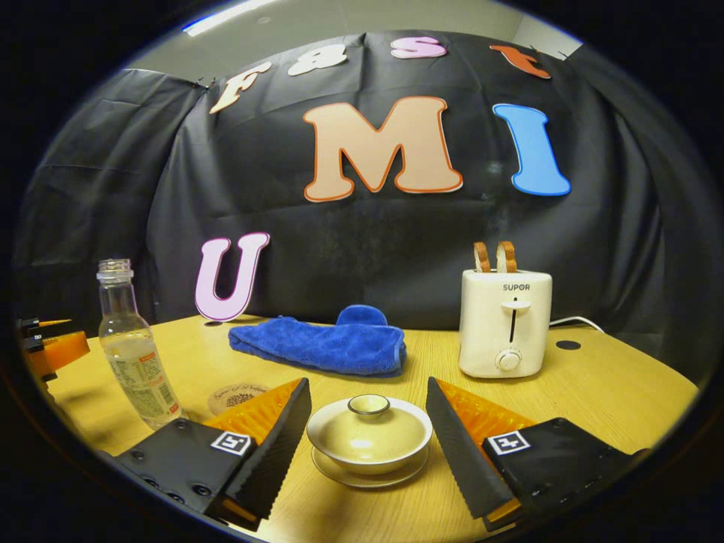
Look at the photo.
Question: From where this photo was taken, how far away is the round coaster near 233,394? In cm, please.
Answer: 25 centimetres

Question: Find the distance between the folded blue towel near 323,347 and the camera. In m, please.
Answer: 0.38 metres

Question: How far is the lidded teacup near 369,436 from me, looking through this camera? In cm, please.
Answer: 12 centimetres

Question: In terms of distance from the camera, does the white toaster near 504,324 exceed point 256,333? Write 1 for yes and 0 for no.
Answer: 0

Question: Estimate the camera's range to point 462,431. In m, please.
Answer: 0.07 metres

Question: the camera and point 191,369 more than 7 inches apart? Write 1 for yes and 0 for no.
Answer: 1

